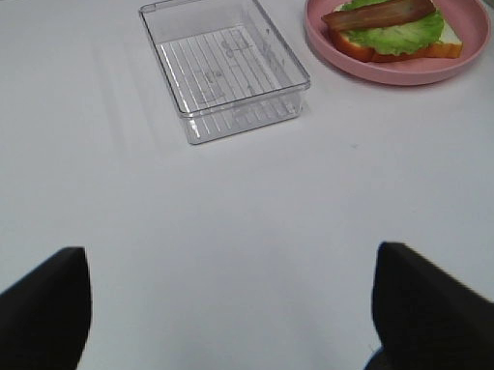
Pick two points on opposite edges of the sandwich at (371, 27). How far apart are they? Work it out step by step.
True size ≈ 13.0 cm
Edge pixels: (328, 30), (446, 22)
Apparent size = √((446 - 328)² + (30 - 22)²) = 118 px
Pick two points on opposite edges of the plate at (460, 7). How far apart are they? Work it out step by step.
True size ≈ 20.5 cm
Edge pixels: (305, 25), (489, 25)
Apparent size = 489 - 305 = 184 px
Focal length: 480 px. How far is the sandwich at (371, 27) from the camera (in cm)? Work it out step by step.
Distance from the camera = focal length × true size / apparent size = 480 × 13.0 / 118 = 52.9 cm
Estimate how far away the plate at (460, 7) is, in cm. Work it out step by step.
Distance from the camera = focal length × true size / apparent size = 480 × 20.5 / 184 = 53.5 cm
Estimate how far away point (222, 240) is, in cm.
40.2
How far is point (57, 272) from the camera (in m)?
0.10
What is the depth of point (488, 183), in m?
0.44
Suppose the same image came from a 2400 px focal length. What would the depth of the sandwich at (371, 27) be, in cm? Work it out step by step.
Distance from the camera = focal length × true size / apparent size = 2400 × 13.0 / 118 = 264.4 cm
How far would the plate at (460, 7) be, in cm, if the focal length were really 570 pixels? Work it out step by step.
Distance from the camera = focal length × true size / apparent size = 570 × 20.5 / 184 = 63.5 cm
